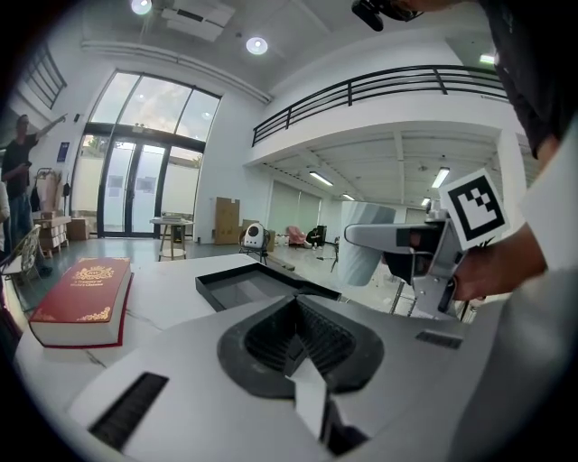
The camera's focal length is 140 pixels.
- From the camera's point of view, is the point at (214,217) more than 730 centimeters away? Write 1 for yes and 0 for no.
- 0
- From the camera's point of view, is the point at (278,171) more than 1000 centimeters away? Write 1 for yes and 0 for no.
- 0
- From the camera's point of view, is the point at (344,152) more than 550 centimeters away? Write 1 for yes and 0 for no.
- 0
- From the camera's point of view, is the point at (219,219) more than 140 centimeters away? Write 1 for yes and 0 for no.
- 1
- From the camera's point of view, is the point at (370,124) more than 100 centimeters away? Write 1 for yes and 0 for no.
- 1
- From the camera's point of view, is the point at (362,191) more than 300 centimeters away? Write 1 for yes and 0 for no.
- 1
